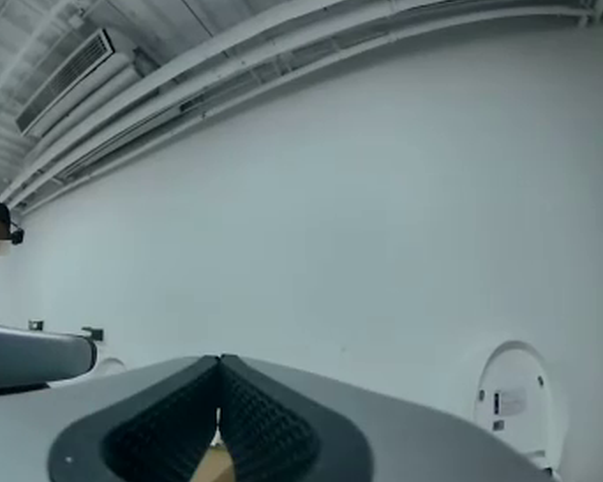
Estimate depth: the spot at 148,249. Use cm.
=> Estimated at 161.8 centimetres.
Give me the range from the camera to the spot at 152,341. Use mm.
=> Somewhere near 1442 millimetres.
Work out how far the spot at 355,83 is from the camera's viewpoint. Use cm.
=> 144.6 centimetres or so.
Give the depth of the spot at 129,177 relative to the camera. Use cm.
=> Its depth is about 186.0 centimetres.
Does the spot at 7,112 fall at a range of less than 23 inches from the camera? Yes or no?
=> no
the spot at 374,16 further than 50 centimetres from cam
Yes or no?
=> yes
